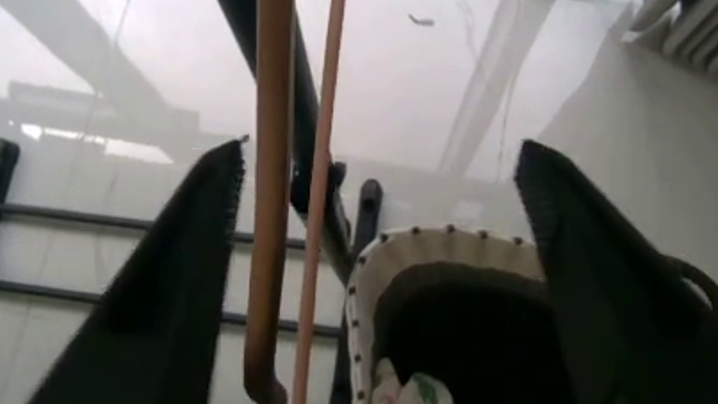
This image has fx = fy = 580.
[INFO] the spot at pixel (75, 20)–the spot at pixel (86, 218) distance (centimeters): 42
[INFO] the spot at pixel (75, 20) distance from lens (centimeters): 114
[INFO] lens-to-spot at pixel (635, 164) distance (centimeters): 104
